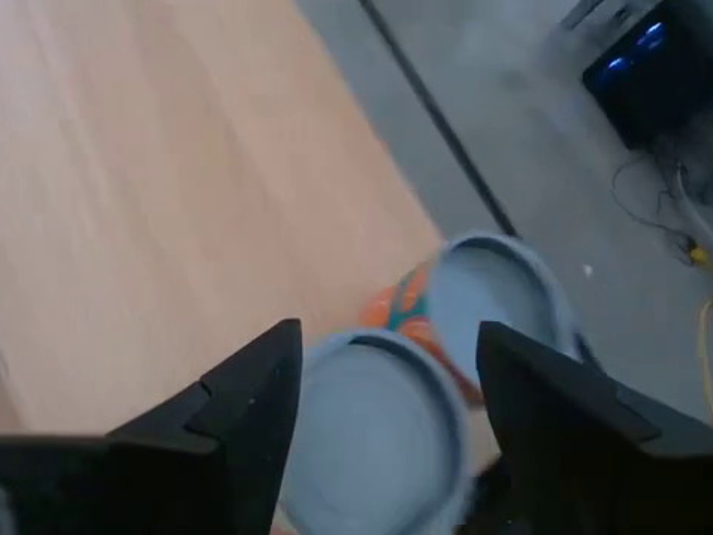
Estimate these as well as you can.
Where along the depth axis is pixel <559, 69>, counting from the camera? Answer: About 2.462 metres
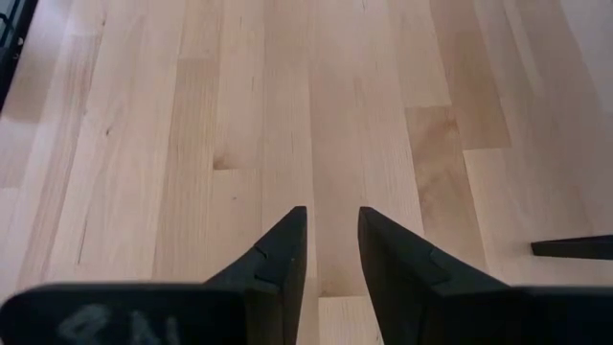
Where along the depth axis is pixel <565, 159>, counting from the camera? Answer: About 0.282 metres
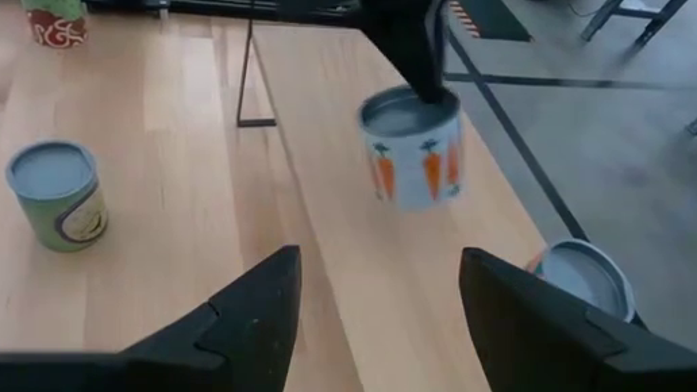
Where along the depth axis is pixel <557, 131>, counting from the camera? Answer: About 2.274 metres
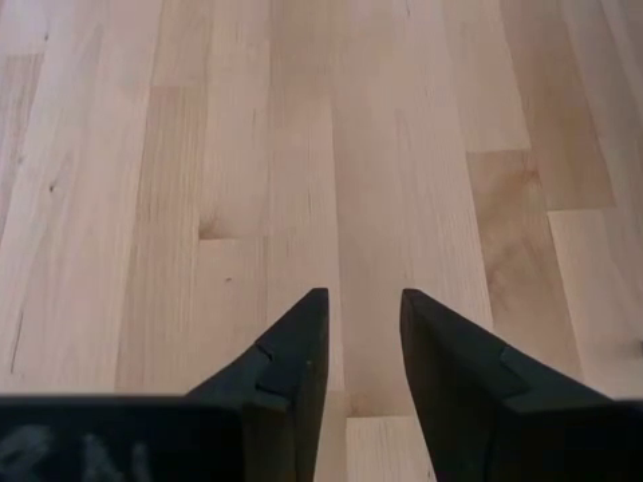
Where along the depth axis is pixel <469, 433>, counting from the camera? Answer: About 0.068 metres
